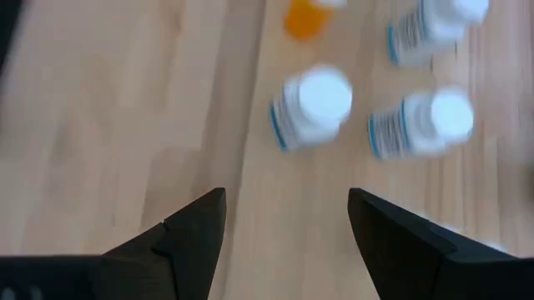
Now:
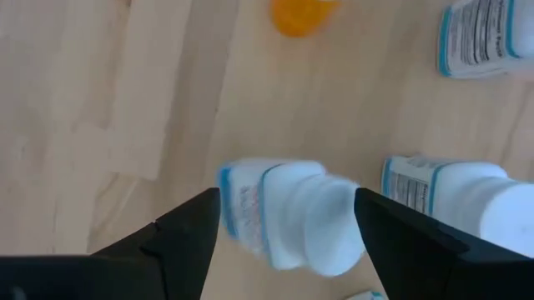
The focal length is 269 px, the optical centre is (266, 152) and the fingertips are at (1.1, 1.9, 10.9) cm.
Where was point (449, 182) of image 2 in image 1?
[409, 108]
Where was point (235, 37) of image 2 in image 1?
[263, 42]
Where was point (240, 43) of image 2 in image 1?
[266, 46]
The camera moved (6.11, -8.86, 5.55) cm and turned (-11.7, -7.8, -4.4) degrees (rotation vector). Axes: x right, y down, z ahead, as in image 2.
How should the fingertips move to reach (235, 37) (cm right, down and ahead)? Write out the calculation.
Match in image 1: (263, 42)
Lens distortion: small
With the camera's turn undone = (263, 42) rotated by (11.7, 7.8, 4.4) degrees = (314, -29)
Parallax in x = 314 - 235 = 79 px
Pixels from centre = 314 - 266 = 48 px
Depth = (focal length * move right - pixels from centre * move ahead) / parallax = (269 * 6.11 - 48 * 5.55) / 79 = (1643.59 - 266.4) / 79 = 1377.19 / 79 = 17.4 cm
Right of the camera = (x - centre x) * depth / focal length = (235 - 266) * 17.4 / 269 = -2.0 cm
Down from the camera = (y - centre y) * depth / focal length = (37 - 152) * 17.4 / 269 = -7.4 cm
From the fingertips = (right, down, depth) - fingertips = (-2.0, -7.4, 17.4) - (1.1, 1.9, 10.9) = (-3.1, -9.3, 6.5) cm
Between the fingers? no
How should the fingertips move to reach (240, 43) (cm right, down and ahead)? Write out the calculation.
Match in image 1: (266, 46)
Lens distortion: small
With the camera's turn undone = (266, 46) rotated by (11.7, 7.8, 4.4) degrees = (317, -24)
Parallax in x = 317 - 240 = 77 px
Pixels from centre = 317 - 266 = 51 px
Depth = (focal length * move right - pixels from centre * move ahead) / parallax = (269 * 6.11 - 51 * 5.55) / 77 = (1643.59 - 283.05) / 77 = 1360.54 / 77 = 17.7 cm
Right of the camera = (x - centre x) * depth / focal length = (240 - 266) * 17.7 / 269 = -1.7 cm
Down from the camera = (y - centre y) * depth / focal length = (43 - 152) * 17.7 / 269 = -7.2 cm
From the fingertips = (right, down, depth) - fingertips = (-1.7, -7.2, 17.7) - (1.1, 1.9, 10.9) = (-2.8, -9.1, 6.8) cm
Between the fingers? no
